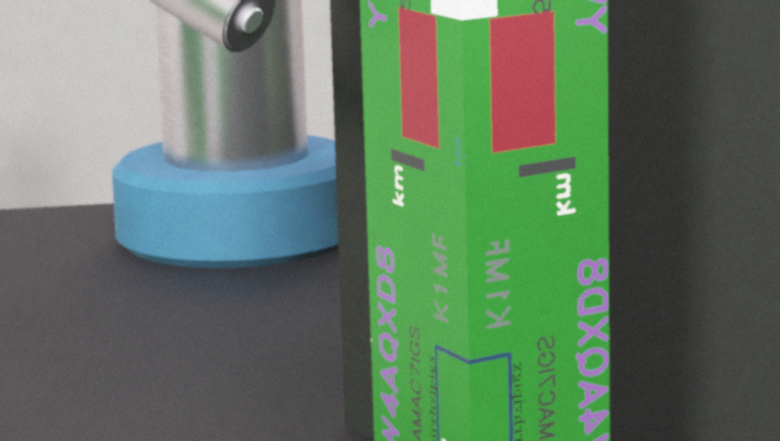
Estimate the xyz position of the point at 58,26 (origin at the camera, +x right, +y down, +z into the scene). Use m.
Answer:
(-0.581, -0.341, 3.856)

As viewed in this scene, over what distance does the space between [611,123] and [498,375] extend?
0.104 m

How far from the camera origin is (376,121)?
520mm

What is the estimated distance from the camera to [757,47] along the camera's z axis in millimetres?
542

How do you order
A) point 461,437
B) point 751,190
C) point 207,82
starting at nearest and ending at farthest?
point 461,437 < point 751,190 < point 207,82

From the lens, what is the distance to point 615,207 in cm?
58.4

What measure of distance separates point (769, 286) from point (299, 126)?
1.206 feet

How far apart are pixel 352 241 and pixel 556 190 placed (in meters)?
0.168

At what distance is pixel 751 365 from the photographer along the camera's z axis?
1.844 ft

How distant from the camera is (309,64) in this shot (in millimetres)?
3657

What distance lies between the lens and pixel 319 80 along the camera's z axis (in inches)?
143.90

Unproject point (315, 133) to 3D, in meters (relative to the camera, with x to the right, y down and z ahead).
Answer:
(-0.125, -0.145, 3.682)

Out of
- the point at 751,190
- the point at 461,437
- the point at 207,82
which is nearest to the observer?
the point at 461,437

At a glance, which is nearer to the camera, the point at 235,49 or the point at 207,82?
the point at 235,49

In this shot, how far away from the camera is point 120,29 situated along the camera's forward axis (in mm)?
3802

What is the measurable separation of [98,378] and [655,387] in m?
0.225

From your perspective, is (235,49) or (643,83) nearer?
(235,49)

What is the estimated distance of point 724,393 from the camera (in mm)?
570

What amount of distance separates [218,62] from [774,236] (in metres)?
0.364

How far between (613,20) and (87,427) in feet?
0.735

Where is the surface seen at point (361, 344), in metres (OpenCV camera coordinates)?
(-0.009, 0.038, 0.667)

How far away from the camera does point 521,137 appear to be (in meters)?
0.493
